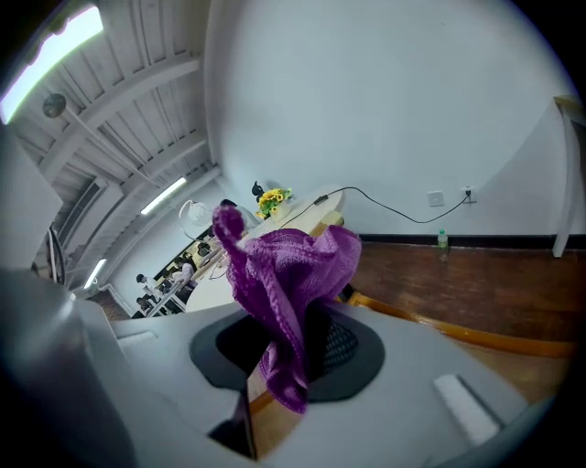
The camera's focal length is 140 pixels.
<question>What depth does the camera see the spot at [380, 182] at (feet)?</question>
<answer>2.5 feet</answer>
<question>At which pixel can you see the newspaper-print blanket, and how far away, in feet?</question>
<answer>I can't tell, because I don't see any newspaper-print blanket.</answer>
